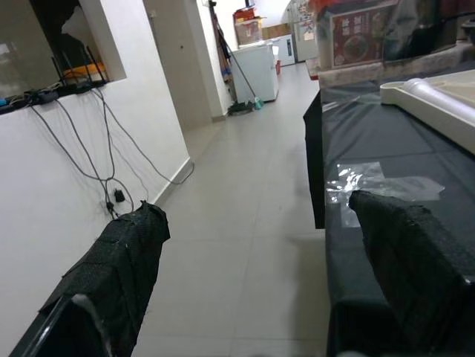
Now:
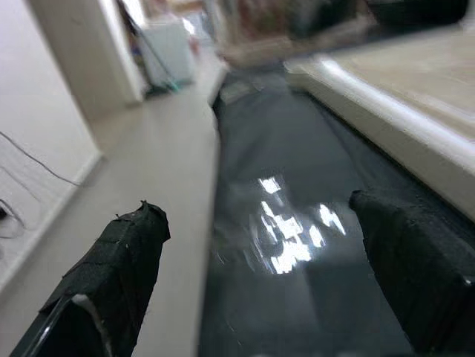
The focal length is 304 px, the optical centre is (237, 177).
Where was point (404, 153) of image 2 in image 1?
out of view
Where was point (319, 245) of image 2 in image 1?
hidden
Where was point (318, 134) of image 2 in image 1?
[407, 137]
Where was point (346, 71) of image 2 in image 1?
[438, 88]
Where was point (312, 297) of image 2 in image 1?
hidden
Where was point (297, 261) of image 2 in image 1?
hidden
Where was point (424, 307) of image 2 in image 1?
on the gripper
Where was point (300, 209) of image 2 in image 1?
[392, 182]
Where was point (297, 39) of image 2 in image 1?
[389, 62]
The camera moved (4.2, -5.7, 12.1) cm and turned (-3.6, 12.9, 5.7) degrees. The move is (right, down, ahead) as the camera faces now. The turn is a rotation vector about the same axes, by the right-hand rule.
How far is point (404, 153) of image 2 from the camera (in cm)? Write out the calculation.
Same point in image 1: out of view, so can't triangulate
Depth by eye ≈ 27.4 cm
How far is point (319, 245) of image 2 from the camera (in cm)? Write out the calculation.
Same point in image 1: hidden, so can't triangulate
Depth by eye ≈ 21.4 cm
